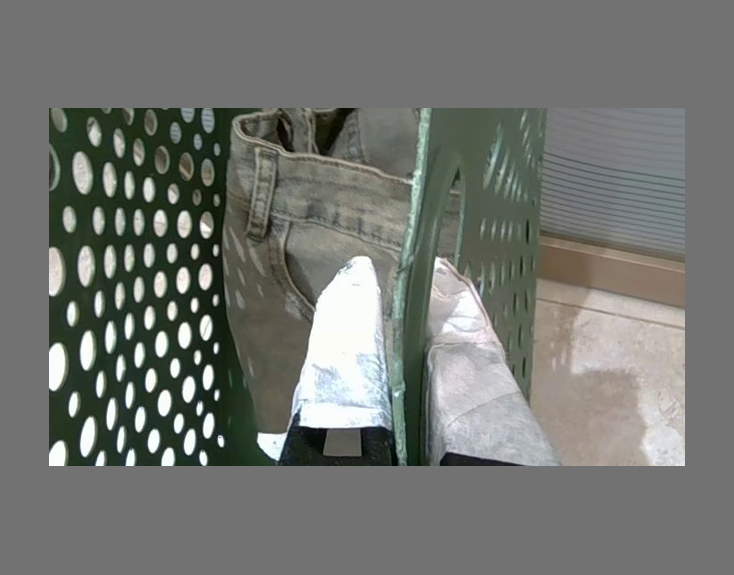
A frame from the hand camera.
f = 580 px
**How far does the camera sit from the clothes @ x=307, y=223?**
30.2 cm.

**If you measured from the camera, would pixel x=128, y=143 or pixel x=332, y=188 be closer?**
Pixel x=128, y=143.

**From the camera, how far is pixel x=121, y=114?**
24.1 cm.

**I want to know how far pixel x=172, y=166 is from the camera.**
27.7 cm.

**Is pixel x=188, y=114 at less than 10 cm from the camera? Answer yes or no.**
No.

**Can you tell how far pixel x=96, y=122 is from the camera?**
22.6 cm.

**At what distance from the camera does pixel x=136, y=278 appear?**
25.3 cm.

